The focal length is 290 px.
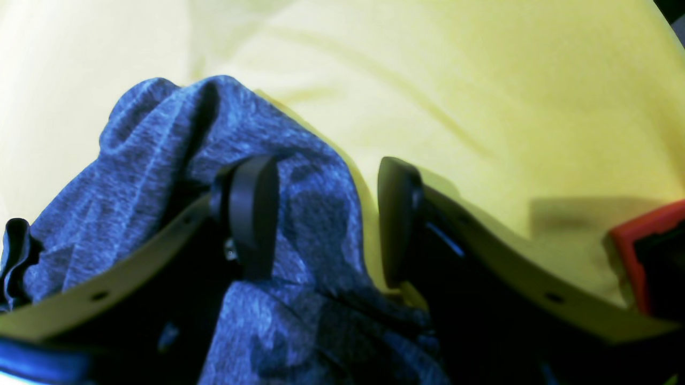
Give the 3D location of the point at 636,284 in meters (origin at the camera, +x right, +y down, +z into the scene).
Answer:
(0.097, 0.030, 0.095)

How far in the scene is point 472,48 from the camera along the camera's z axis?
0.376 ft

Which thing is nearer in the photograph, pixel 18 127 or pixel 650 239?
pixel 650 239

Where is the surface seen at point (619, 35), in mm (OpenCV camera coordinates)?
(96, -54, 99)

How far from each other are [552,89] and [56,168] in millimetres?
302

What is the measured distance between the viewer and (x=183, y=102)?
0.126 meters

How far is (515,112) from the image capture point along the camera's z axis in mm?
110

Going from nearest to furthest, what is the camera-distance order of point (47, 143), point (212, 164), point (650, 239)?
point (650, 239) < point (212, 164) < point (47, 143)

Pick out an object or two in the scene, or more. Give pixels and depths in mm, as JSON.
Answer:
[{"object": "red clamp", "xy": [641, 252], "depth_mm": 93}]

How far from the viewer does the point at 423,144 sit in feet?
0.398

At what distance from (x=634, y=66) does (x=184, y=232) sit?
152 millimetres

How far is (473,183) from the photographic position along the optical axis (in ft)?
0.377

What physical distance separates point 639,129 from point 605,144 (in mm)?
11

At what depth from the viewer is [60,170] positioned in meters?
0.209

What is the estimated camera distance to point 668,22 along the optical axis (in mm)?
93

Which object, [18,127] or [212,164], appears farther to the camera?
[18,127]

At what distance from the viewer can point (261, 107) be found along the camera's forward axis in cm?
12.3

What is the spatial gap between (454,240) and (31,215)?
0.308 m
